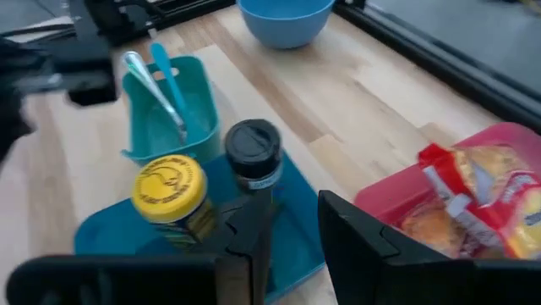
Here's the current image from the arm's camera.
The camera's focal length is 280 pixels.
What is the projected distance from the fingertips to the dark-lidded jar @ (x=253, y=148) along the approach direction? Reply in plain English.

Approx. 9.6cm.

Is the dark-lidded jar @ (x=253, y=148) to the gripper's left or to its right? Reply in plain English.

I'd say left.

